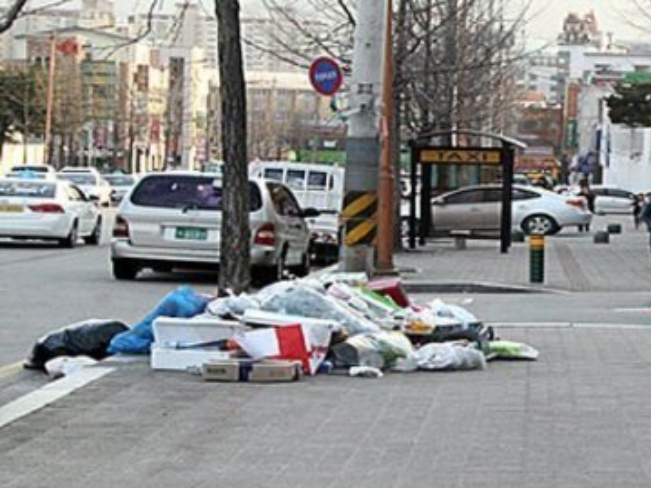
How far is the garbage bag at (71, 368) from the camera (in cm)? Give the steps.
Opposite edges: (46, 372), (97, 360)
Real size ≈ 38.6 cm
Apparent size = √((97 - 46)² + (372 - 360)²) = 52 px
Focal length ≈ 1740 px
Depth = focal length × real size / apparent size = 1740 × 38.6 / 52 = 1291.6 cm
